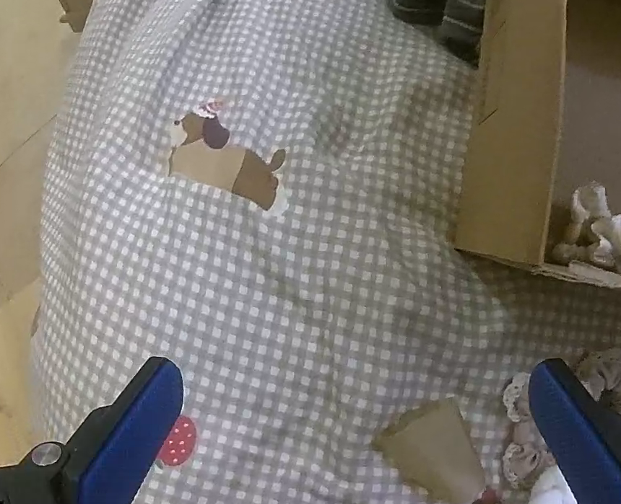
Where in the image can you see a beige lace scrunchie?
(527, 436)

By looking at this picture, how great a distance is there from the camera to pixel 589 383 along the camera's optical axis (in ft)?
0.549

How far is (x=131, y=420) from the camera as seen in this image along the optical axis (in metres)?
0.085

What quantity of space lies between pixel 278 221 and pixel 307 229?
1.4cm

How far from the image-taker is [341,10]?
26.0 cm

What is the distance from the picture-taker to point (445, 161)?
0.726 feet

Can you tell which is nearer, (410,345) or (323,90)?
(410,345)

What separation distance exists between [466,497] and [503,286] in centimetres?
9.9

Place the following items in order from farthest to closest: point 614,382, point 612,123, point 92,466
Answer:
point 612,123 > point 614,382 > point 92,466

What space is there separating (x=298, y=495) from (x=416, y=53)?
0.247 m

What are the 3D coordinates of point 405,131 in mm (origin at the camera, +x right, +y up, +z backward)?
(50, 64, -226)

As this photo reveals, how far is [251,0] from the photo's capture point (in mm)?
260

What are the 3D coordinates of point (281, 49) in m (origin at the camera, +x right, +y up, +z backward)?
(-0.020, 0.121, -0.247)

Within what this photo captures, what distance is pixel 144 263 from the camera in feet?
0.673

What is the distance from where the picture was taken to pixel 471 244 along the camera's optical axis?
180 mm

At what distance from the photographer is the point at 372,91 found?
0.789 ft

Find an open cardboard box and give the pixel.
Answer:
[527,47]

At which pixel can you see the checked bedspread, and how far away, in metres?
[289,263], 0.200 metres

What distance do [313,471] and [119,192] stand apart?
0.167 meters

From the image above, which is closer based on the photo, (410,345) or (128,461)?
(128,461)
